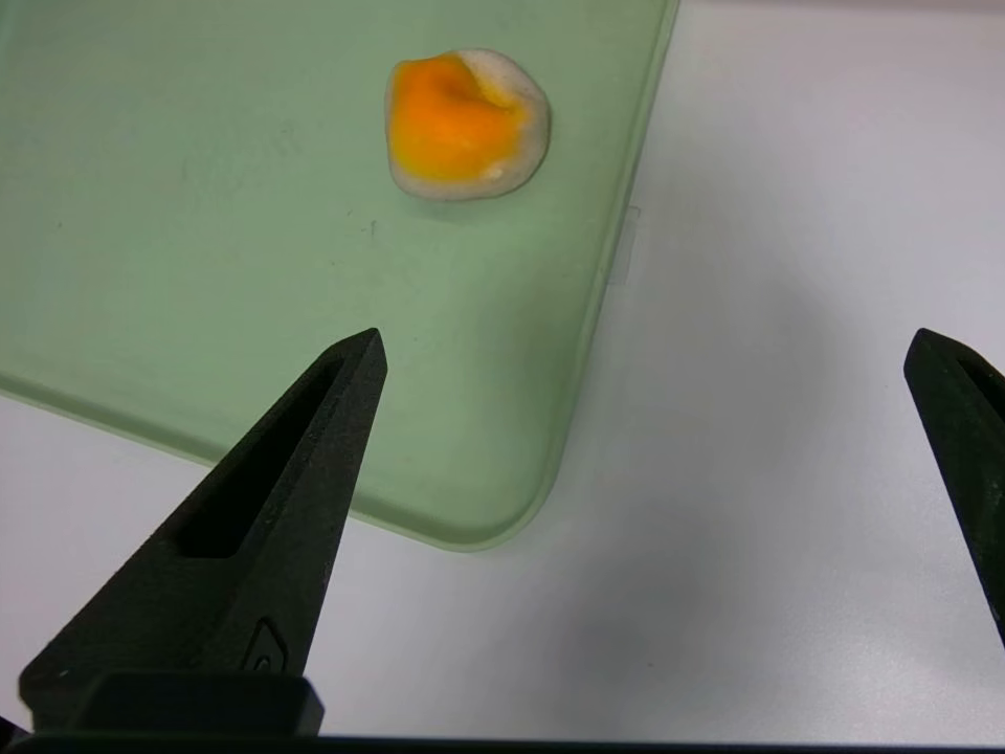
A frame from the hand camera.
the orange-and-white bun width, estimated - 0.059m
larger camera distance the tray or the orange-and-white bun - the tray
